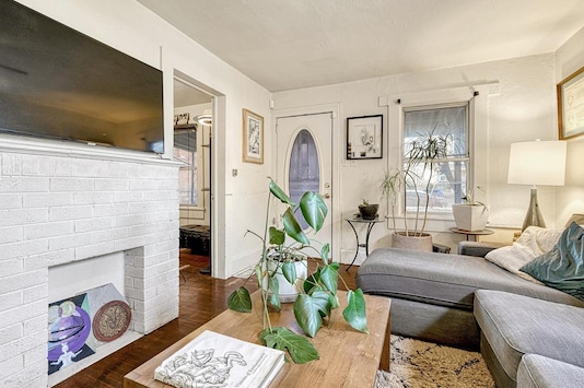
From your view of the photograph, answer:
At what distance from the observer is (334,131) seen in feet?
12.2

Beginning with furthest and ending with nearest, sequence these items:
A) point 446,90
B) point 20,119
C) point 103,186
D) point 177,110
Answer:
point 177,110 → point 446,90 → point 103,186 → point 20,119

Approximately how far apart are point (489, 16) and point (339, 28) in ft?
3.77

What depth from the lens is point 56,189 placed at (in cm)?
144

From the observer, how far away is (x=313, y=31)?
2.40m

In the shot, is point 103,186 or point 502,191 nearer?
point 103,186

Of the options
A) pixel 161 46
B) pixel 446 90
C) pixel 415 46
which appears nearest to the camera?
pixel 161 46

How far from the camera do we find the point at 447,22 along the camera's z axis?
2.30m

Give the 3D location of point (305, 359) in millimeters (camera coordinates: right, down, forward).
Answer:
(42, 524, 927)

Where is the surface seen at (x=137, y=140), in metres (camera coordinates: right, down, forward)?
(-1.06, -0.37, 1.92)

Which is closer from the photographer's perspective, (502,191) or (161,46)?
(161,46)

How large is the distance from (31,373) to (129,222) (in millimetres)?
847

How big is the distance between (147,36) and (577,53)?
3.49 meters

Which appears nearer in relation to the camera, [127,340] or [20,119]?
[20,119]

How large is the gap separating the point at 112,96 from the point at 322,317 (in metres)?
1.76

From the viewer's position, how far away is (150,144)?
2017 mm

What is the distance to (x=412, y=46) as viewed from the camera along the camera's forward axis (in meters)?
2.70

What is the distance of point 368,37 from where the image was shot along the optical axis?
2.53 meters

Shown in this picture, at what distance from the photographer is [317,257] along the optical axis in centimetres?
379

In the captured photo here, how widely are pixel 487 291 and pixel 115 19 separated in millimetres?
2829

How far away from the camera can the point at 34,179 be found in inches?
53.2

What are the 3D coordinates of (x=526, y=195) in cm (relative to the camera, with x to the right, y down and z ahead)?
(237, 1, 296)

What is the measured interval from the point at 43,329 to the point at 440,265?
233cm
